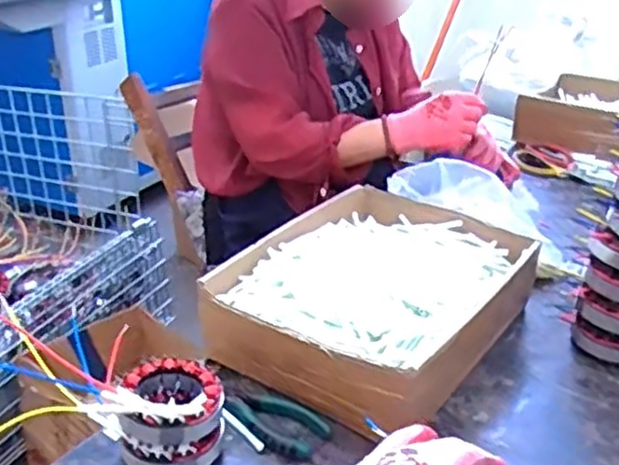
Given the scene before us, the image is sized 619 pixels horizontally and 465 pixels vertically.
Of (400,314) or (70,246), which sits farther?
(70,246)

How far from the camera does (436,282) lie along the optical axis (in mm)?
755

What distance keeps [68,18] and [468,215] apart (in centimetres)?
136.9

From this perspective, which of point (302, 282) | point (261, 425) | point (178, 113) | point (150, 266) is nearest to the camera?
point (261, 425)

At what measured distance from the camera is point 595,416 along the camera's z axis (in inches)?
26.74

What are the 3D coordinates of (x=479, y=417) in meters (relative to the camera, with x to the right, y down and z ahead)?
(0.157, 0.172, 0.670)

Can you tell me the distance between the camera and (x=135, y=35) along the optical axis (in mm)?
2110

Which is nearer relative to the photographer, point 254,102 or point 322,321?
point 322,321

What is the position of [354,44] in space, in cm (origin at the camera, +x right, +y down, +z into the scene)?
(7.4, -31.5, 121.2)

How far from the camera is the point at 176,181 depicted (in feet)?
4.419

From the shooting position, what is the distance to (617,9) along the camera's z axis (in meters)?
1.942

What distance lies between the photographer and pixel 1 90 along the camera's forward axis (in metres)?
1.483

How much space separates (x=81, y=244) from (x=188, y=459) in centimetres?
109.9

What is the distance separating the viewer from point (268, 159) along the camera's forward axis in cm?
109.1

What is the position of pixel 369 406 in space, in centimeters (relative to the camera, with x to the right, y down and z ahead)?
(5.2, 15.1, 62.3)

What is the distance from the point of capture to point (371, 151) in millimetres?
1079

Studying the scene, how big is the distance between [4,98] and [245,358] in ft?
3.536

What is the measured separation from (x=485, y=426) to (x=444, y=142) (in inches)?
19.36

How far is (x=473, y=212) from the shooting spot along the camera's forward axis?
876 mm

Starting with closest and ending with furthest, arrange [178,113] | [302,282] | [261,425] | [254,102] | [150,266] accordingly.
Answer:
[261,425], [302,282], [254,102], [178,113], [150,266]

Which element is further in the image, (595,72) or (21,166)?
(21,166)

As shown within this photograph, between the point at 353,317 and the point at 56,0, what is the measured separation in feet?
4.773

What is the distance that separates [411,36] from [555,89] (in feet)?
2.362
